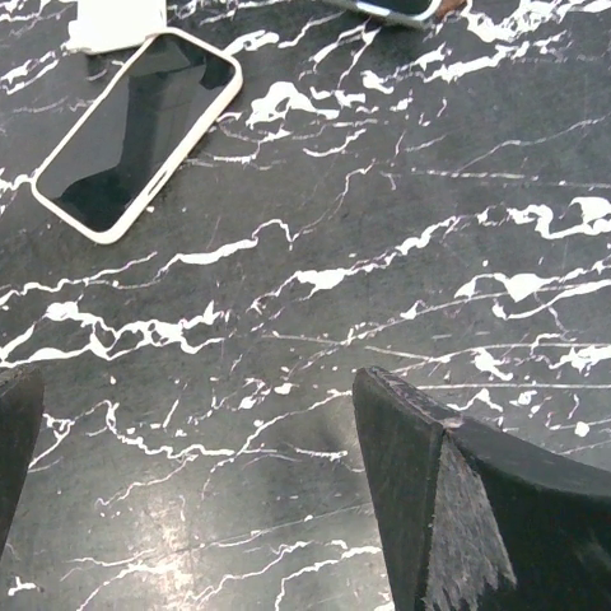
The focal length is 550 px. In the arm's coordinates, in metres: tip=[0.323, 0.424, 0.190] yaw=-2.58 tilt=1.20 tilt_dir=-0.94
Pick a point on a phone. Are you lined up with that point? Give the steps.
Phone: at (106, 171)
Going straight down, the gripper lands at: (262, 437)
Gap right in the picture: about -0.094 m
Gap up in the picture: about 0.170 m
Picture right, in the arm's axes = (cos(yaw), sin(yaw)) = (cos(-2.58), sin(-2.58)) = (-0.846, -0.533)
Picture up, in the arm's axes = (-sin(yaw), cos(yaw)) = (0.533, -0.846)
Move = gap right * picture right + gap up * picture up = -0.094 * (-0.846, -0.533) + 0.170 * (0.533, -0.846) = (0.170, -0.094) m
Goal = tip + move = (0.323, 0.424) + (0.170, -0.094) = (0.493, 0.330) m
Length of the move = sqrt(0.170^2 + (-0.094)^2) = 0.194 m
Lined up (within 0.02 m)? 0.194 >= 0.02, so no
